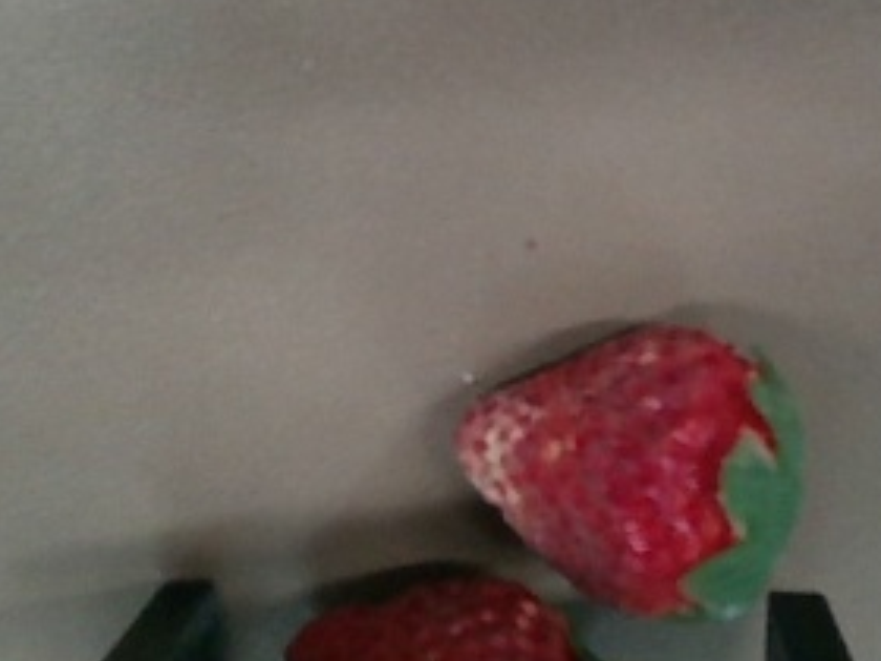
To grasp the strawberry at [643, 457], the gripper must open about 3.7 cm.
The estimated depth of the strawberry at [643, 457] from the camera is 12.4 cm.
